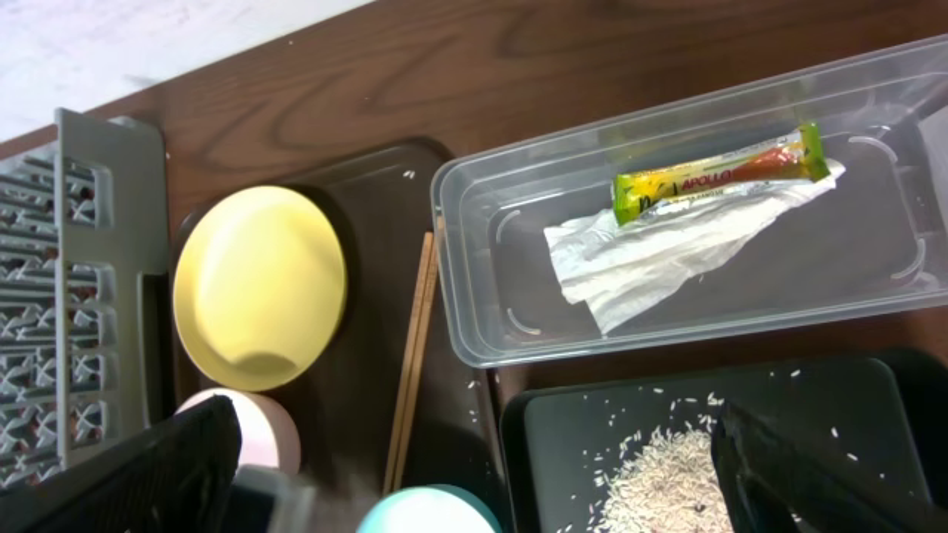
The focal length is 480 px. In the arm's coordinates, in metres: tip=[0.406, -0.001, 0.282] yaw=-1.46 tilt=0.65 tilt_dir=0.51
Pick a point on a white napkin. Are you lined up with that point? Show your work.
White napkin: at (624, 267)
Going straight down, the gripper lands at: (576, 369)
Offset right in the picture ≈ 0.037 m
Offset up in the picture ≈ 0.074 m
Picture right, in the arm's axes = (cos(yaw), sin(yaw)) = (cos(-1.46), sin(-1.46)) = (0.111, -0.994)
Picture up, in the arm's axes = (-sin(yaw), cos(yaw)) = (0.994, 0.111)
Move = offset right × picture right + offset up × picture up = 0.037 × (0.111, -0.994) + 0.074 × (0.994, 0.111) = (0.078, -0.029) m
Goal = tip + move = (0.406, -0.001) + (0.078, -0.029) = (0.484, -0.030) m
Length of the move = √(0.078² + (-0.029)²) = 0.083 m
Lined up (within 0.02 m)? 0.083 ≥ 0.02, so no
